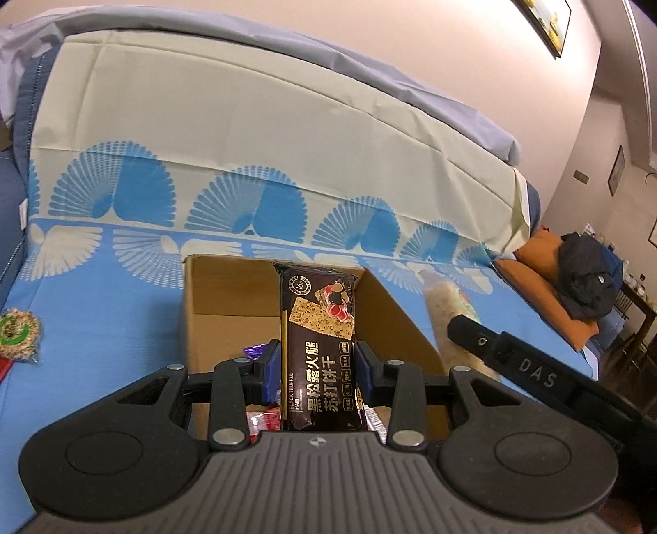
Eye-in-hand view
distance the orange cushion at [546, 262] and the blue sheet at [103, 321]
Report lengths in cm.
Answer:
142.0 cm.
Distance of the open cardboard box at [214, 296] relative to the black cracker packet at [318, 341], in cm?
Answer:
29.3 cm.
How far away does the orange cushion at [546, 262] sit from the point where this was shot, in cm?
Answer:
101.6 cm.
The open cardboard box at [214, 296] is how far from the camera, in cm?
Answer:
40.4 cm.
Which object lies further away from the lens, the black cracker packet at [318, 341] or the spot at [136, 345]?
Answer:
The spot at [136, 345].
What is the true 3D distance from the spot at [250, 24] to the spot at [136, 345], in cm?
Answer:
62.7 cm.
